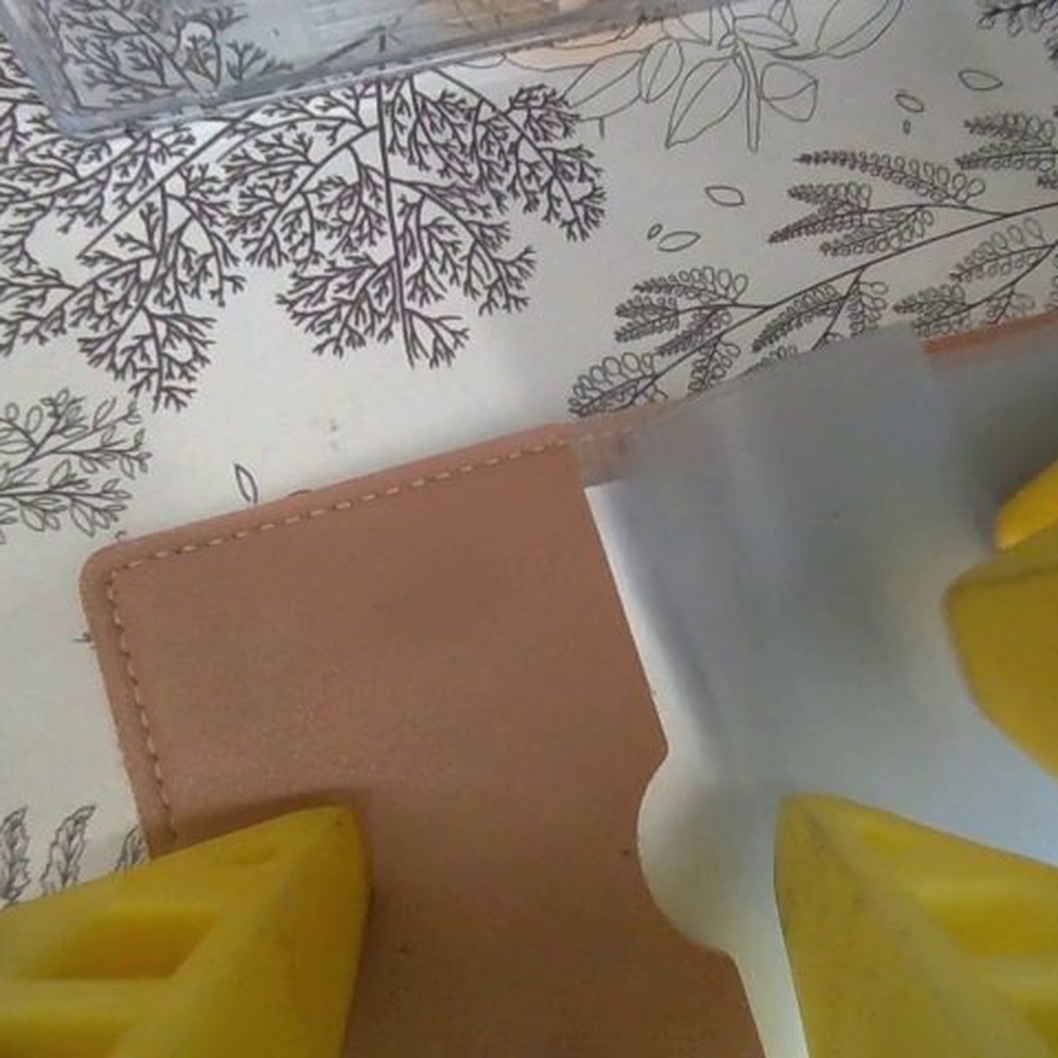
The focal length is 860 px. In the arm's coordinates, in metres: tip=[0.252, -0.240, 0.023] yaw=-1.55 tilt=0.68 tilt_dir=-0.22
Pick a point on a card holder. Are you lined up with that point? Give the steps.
Card holder: at (391, 728)
Where the gripper would land, going straight down: (554, 833)
Gap right in the image ≈ -0.020 m
Gap up in the image ≈ 0.012 m
Image right, in the arm's axes = (cos(yaw), sin(yaw)) = (cos(-1.55), sin(-1.55)) = (0.021, -1.000)
Image up, in the arm's axes = (-sin(yaw), cos(yaw)) = (1.000, 0.021)
Move = gap right × image right + gap up × image up = -0.020 × (0.021, -1.000) + 0.012 × (1.000, 0.021) = (0.012, 0.020) m
Target = tip + move = (0.252, -0.240) + (0.012, 0.020) = (0.264, -0.220) m
Length of the move = √(0.012² + 0.020²) = 0.023 m
Lined up (within 0.02 m)? 0.023 ≥ 0.02, so no
